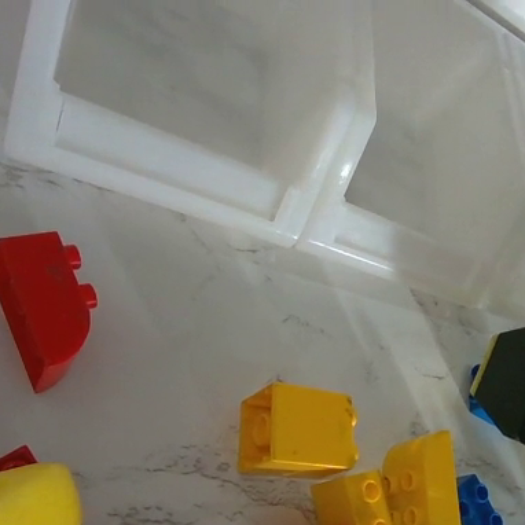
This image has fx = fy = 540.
Suppose the yellow brick at (418,466) and a cup placed at the exact middle of the image trade positions. Which way does the yellow brick at (418,466) travel, right or left?
Answer: left
Which edge of the image, right or left, should be trimmed inward to remove the yellow brick at (418,466) while keeping the yellow lego at (296,429)?
Answer: right
